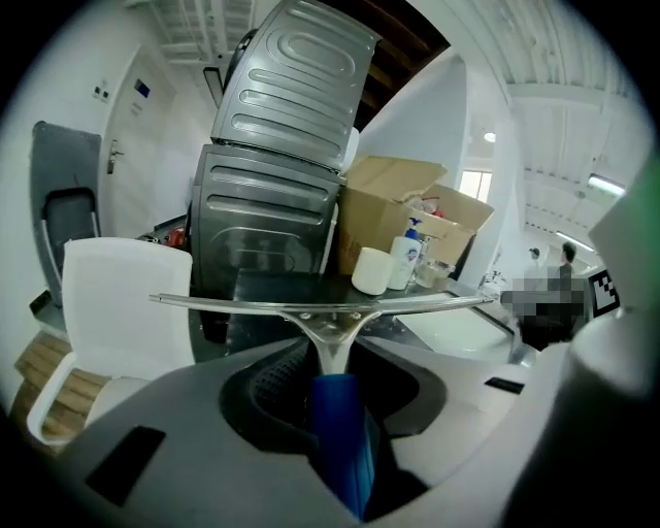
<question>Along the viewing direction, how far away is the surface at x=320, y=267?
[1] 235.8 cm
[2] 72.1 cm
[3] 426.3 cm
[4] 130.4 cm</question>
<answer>2</answer>
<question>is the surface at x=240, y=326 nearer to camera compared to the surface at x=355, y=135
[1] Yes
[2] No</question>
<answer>1</answer>
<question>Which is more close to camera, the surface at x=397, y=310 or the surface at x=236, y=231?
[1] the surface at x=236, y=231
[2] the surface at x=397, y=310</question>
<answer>2</answer>
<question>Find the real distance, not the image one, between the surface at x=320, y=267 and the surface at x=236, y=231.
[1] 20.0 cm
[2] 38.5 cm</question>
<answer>2</answer>
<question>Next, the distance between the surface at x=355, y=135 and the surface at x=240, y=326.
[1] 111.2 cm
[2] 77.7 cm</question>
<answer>2</answer>
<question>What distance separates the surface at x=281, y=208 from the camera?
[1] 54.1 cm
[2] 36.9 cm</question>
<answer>1</answer>
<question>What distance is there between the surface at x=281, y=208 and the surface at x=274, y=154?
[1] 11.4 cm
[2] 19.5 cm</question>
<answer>2</answer>
